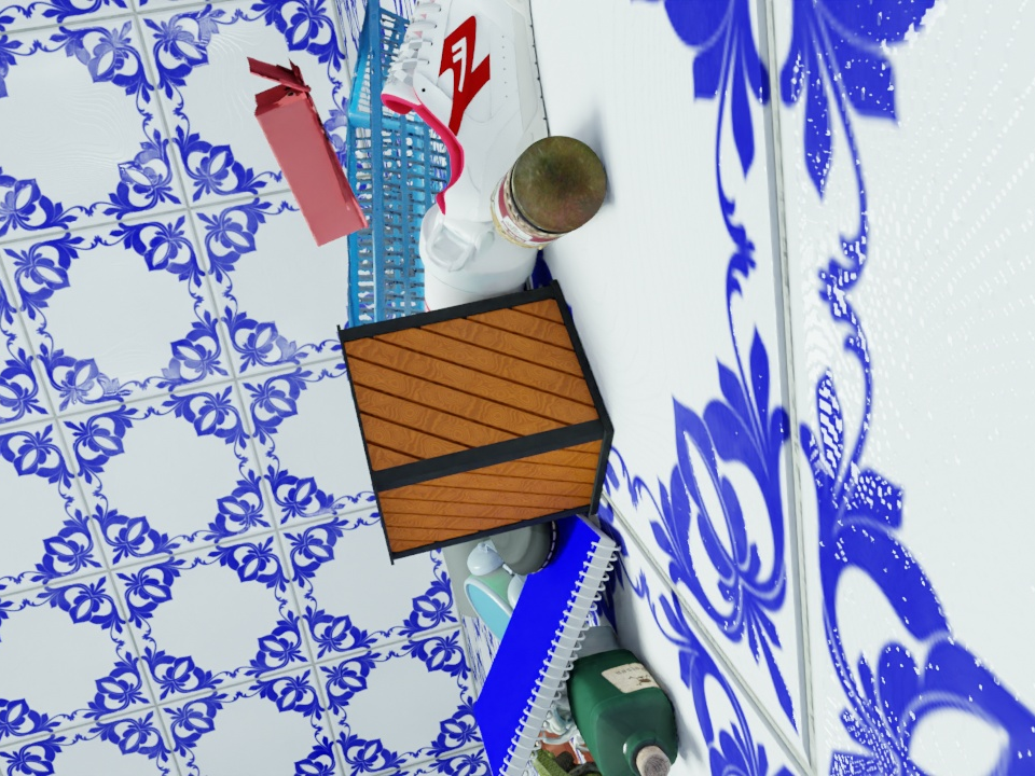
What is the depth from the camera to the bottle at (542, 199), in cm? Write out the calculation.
Edge pixels: (491, 196), (607, 195)
Real size parallel to the image plane ≈ 7.3 cm
Size in pixels = √((607 - 491)² + (196 - 195)²) = 116 px
Focal length ≈ 990 px
Distance from the camera = focal length · real size / size in pixels = 990 · 7.3 / 116 = 62.3 cm
